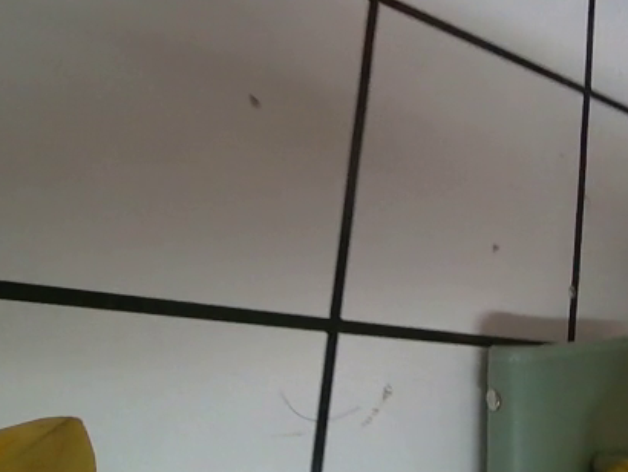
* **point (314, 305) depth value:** 0.168 m
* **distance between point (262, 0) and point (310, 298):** 0.082 m
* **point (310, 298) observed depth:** 0.167 m
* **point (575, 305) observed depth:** 0.216 m
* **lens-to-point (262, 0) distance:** 0.166 m
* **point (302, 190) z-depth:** 0.168 m
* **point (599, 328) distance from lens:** 0.222 m
